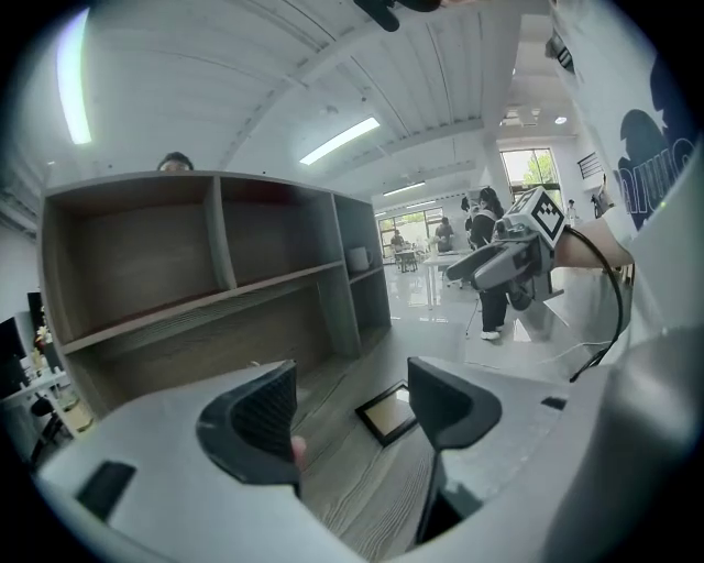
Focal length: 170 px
Input: In this picture, how far from the camera is the surface at (421, 133)? Measure in metres. Return JSON.
Output: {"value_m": 2.178}
Input: How far is the surface at (342, 287) from where the picture was taken? Measure in metres. Return JSON.
Output: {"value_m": 0.519}
Input: depth check: the surface at (349, 431) vs the surface at (372, 165), which is farther
Return JSON.
Output: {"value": "surface at (372, 165)"}
Input: Tell me how far into the scene the surface at (281, 164) sits, measured from the camera. Measure in metres. Return JSON.
Output: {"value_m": 2.476}
Input: What's the distance from my viewpoint to the surface at (227, 217)? Measure in metres. Return JSON.
Output: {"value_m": 0.340}
Input: Checking: how far is the surface at (362, 409) from the surface at (227, 217)? Measure in metres. Return JSON.
Output: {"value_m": 0.576}
Input: Tell me the distance from the camera to the surface at (362, 409). Measure in metres. Return JSON.
Output: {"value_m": 0.339}
